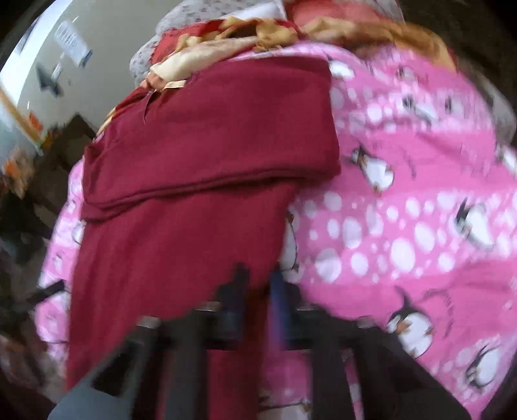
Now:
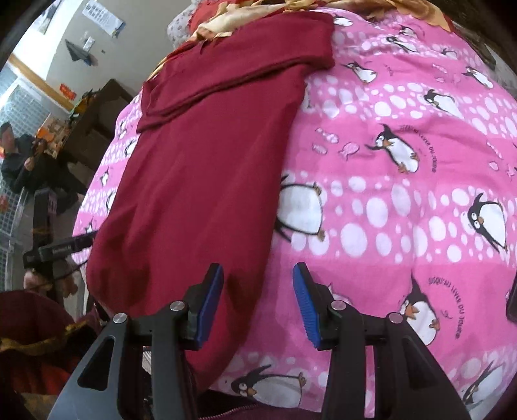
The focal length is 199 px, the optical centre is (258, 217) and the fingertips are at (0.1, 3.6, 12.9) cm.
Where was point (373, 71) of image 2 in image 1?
[387, 164]
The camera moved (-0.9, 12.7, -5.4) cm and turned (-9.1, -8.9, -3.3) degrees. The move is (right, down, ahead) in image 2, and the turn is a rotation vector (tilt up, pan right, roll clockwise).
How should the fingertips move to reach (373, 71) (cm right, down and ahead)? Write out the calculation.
In image 1: (387, 164)
Lens distortion: too large to triangulate
Depth by eye: about 17.0 cm
Right of the camera: about 14.5 cm
Down from the camera: about -18.6 cm
From the fingertips = (right, down, depth) - fingertips = (14.5, -18.6, 17.0) - (0.1, 3.6, 12.9) = (14.4, -22.2, 4.1) cm
Between the fingers? no
